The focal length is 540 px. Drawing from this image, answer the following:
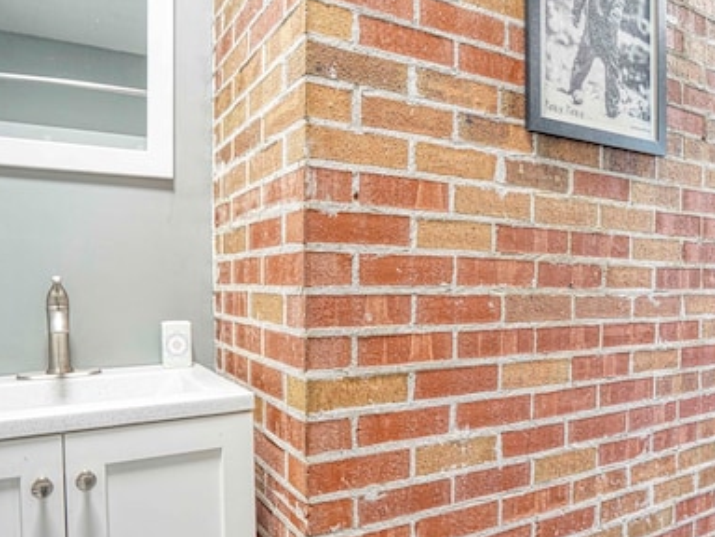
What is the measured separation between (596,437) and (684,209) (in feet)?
2.31

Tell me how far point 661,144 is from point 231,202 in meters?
1.16

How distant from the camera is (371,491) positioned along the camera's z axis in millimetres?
1005

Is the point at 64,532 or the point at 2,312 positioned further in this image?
the point at 2,312

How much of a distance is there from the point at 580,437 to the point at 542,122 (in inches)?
29.7

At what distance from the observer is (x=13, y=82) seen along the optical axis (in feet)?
4.91

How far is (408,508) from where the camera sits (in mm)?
1039

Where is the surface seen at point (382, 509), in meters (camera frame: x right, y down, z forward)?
(0.05, 0.47, 1.02)

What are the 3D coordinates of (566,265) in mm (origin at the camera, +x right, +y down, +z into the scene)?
(503, -5, 1244)

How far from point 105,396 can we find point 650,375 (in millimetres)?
1463

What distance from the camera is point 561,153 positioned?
1.25 m

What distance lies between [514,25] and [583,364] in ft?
2.63

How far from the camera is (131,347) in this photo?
62.1 inches

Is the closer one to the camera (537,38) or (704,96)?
(537,38)

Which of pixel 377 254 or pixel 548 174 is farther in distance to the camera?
pixel 548 174

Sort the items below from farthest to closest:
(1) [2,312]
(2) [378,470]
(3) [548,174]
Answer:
(1) [2,312] → (3) [548,174] → (2) [378,470]

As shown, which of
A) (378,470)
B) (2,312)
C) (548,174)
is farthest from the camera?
(2,312)

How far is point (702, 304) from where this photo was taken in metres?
1.51

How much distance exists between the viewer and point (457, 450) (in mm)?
1089

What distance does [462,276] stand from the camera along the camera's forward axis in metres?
1.10

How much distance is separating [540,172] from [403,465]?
714 mm

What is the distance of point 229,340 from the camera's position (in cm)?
149

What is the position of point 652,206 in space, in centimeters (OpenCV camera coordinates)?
(80, -17, 140)
